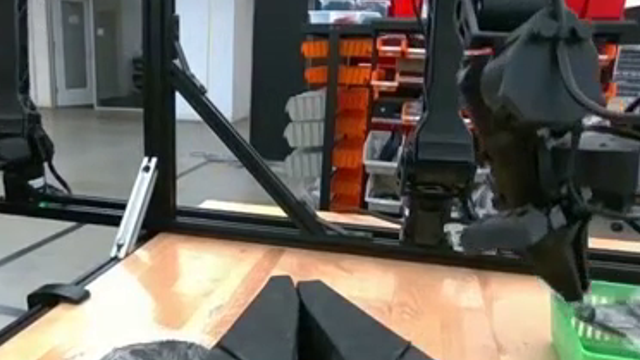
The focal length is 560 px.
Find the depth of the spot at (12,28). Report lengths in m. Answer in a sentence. Seen from the camera, the spot at (12,28) lies at a depth of 0.721 m.
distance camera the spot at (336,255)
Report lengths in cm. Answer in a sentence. The distance from the camera to the spot at (336,255) is 71.7 cm.
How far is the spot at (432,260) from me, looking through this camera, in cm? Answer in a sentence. The estimated depth of the spot at (432,260) from the camera is 71.5 cm.
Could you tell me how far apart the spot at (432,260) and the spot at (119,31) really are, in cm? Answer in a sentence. The actual distance between the spot at (432,260) and the spot at (119,31) is close to 469.6 cm.
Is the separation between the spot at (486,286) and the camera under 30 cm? no
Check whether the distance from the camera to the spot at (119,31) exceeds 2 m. yes
